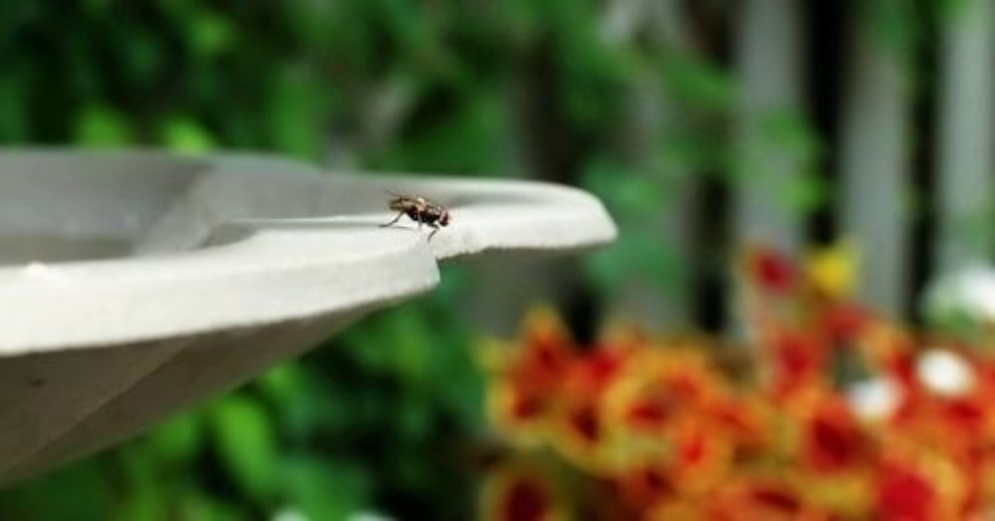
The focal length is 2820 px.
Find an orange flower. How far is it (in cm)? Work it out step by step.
Location: (530, 376)
Edge pixels: (510, 434), (552, 311)
Apparent size = sqrt((552 - 510)**2 + (434 - 311)**2) = 130 px
True size ~ 6.1 cm
Depth = focal length * true size / apparent size = 2820 * 6.1 / 130 = 132.3 cm
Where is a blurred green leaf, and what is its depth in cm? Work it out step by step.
Location: (245, 444)
Edge pixels: (229, 396), (263, 500)
Apparent size = sqrt((263 - 229)**2 + (500 - 396)**2) = 109 px
True size ~ 4.5 cm
Depth = focal length * true size / apparent size = 2820 * 4.5 / 109 = 116.4 cm
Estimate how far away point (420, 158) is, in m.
1.31
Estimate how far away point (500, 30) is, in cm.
138.6
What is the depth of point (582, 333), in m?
1.56
